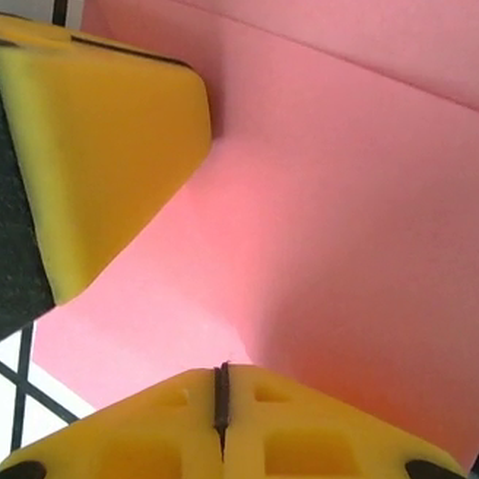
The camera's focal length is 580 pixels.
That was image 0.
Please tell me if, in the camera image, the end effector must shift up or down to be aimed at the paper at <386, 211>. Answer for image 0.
up
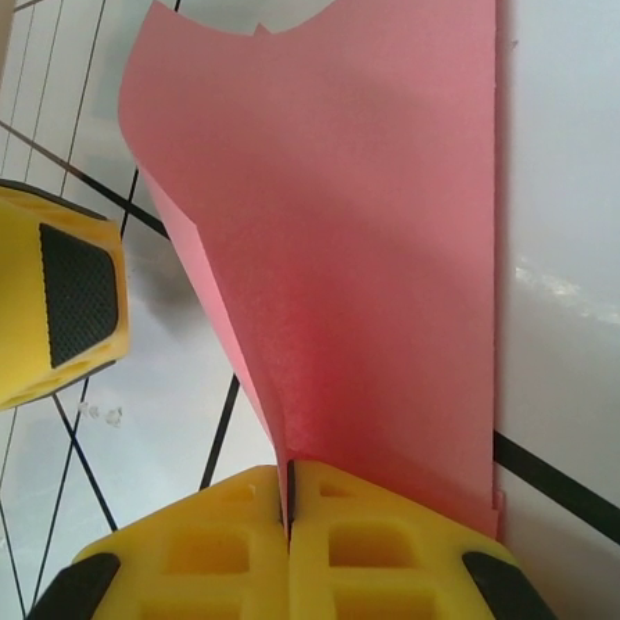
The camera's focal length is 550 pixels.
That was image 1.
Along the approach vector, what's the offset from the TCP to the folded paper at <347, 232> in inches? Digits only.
1.3
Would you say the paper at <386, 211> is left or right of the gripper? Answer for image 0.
right
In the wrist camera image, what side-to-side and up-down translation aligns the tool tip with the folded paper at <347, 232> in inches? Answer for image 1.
right 0.5 and up 1.4
